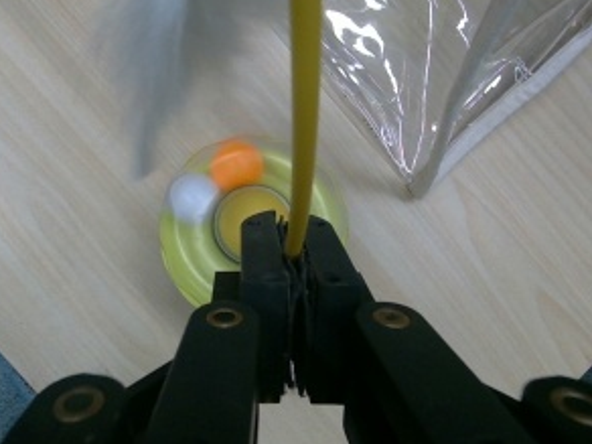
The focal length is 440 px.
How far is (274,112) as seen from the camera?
255 mm

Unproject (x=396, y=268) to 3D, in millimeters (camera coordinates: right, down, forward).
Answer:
(58, 27, 268)

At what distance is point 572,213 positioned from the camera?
0.966 feet

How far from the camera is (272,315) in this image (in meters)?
0.08

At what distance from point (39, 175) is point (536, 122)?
0.30 meters

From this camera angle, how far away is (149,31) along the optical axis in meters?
0.24

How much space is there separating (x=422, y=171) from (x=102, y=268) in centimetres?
19.2

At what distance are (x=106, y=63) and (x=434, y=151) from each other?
0.20 metres

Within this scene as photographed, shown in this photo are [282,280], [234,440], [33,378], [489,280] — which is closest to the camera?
[234,440]

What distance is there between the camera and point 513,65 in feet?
0.93

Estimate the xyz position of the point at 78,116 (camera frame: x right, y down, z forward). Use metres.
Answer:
(-0.121, -0.058, 0.231)

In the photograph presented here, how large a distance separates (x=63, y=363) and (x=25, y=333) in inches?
1.04

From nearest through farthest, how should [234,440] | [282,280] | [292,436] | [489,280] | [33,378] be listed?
1. [234,440]
2. [282,280]
3. [33,378]
4. [292,436]
5. [489,280]

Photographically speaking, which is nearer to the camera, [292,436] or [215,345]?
[215,345]

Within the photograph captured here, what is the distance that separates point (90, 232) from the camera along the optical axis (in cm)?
23.1

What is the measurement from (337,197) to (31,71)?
7.23 inches

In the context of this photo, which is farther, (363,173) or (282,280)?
(363,173)

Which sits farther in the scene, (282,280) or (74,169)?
(74,169)

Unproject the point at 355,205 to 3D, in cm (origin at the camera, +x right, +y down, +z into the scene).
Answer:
(3.4, -0.9, 26.4)

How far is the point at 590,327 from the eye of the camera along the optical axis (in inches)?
11.60

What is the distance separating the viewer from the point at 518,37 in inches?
11.23

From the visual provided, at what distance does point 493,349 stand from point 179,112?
23.3 cm

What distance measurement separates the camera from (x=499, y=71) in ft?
0.92
